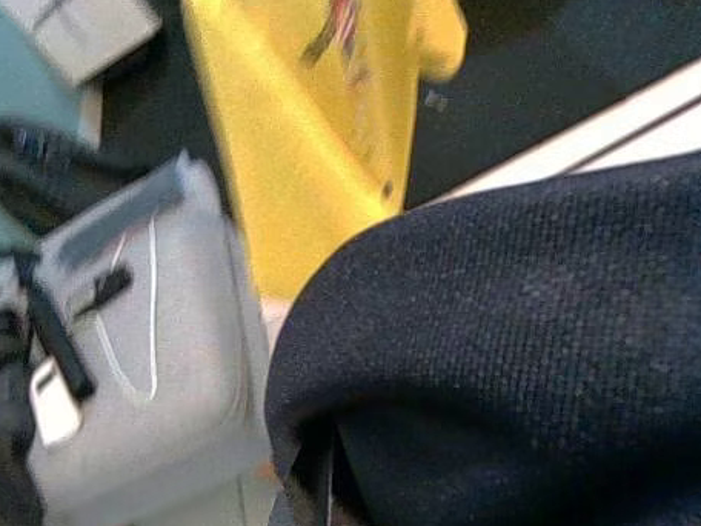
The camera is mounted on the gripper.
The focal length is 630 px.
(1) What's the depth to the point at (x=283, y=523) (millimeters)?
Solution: 75mm.
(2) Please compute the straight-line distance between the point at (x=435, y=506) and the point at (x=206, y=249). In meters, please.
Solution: They're about 0.872m apart.
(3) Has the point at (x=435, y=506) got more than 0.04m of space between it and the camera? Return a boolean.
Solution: True
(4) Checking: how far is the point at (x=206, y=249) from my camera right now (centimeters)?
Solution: That's 90.9cm.
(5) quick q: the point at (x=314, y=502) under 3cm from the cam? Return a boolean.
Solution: False
